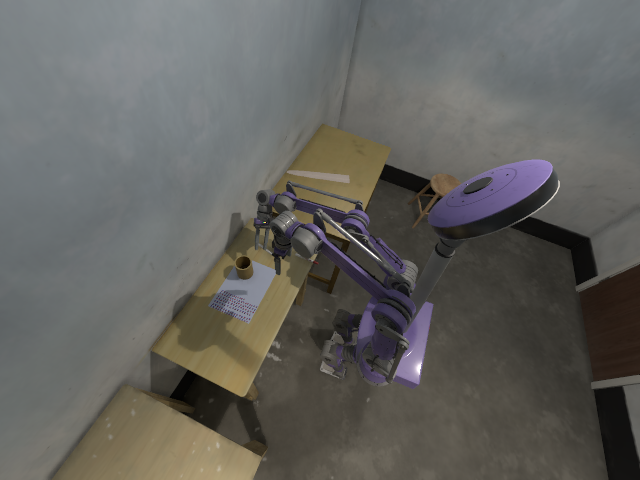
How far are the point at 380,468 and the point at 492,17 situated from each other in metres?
2.844

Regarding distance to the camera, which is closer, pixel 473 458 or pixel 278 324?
pixel 278 324

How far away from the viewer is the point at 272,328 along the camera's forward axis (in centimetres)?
125.3

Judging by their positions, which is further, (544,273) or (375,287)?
(544,273)

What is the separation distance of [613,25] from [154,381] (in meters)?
3.111

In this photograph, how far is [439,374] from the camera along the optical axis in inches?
76.62

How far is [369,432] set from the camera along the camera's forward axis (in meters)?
1.705

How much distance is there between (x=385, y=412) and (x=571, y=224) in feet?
7.941

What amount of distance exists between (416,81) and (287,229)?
201.8 centimetres

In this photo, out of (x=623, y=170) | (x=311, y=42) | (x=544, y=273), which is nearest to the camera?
(x=311, y=42)

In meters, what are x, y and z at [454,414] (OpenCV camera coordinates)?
(0.883, 1.145, 1.815)

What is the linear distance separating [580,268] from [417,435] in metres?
2.203

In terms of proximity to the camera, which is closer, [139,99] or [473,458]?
[139,99]

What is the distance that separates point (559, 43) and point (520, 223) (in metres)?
1.572

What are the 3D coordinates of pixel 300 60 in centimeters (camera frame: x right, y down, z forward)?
(-10.0, -91.9, 141.6)

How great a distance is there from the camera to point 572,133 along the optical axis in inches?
80.48

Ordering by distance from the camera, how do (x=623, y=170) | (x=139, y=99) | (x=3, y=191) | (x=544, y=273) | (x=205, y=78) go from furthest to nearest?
(x=544, y=273)
(x=623, y=170)
(x=205, y=78)
(x=139, y=99)
(x=3, y=191)

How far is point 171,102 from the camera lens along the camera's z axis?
0.769 meters

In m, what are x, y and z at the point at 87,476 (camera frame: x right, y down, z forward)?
(-0.756, 0.769, 0.900)

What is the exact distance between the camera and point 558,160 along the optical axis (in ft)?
7.262

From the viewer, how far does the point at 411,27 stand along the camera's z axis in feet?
6.391

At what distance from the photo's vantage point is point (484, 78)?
2003mm

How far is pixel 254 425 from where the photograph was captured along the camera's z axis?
1657mm
